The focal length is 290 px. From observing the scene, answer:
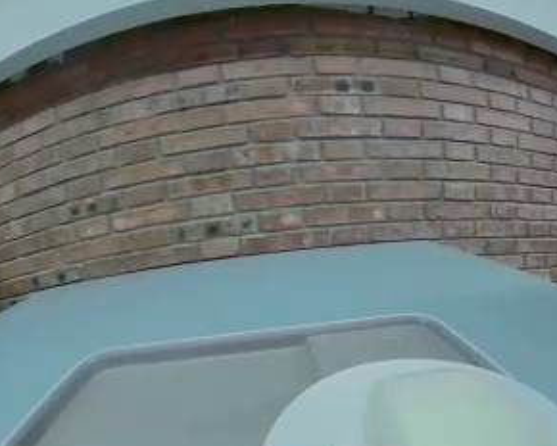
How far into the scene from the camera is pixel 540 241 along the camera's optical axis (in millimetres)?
866

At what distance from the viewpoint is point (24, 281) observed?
0.820 metres

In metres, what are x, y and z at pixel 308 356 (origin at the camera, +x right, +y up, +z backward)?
(0.024, -0.105, -0.212)

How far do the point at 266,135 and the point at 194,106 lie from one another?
21.1 centimetres

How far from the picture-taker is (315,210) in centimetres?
84.1

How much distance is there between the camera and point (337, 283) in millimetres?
459

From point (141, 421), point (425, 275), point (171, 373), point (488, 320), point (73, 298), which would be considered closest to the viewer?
point (141, 421)

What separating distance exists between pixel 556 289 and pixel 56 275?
4.110 ft

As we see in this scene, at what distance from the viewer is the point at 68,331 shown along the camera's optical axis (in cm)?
38.5

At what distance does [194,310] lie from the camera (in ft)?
1.346

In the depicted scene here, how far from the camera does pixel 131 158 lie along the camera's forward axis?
820 mm

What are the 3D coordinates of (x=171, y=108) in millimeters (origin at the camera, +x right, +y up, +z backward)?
(-291, 328, -818)

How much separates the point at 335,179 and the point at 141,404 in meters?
0.761

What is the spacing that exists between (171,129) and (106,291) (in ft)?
1.528

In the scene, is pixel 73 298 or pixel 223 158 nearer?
pixel 73 298

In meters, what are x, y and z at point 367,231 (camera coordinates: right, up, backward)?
(0.261, -0.018, -0.848)

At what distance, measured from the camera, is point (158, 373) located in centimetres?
21.1

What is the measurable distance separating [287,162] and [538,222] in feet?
3.001

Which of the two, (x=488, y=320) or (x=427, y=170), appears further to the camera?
(x=427, y=170)

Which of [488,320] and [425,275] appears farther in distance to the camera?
[425,275]

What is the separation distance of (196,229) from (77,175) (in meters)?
0.406

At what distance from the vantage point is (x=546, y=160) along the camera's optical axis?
2.797 feet

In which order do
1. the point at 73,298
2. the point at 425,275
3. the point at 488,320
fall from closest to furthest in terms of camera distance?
the point at 488,320
the point at 425,275
the point at 73,298
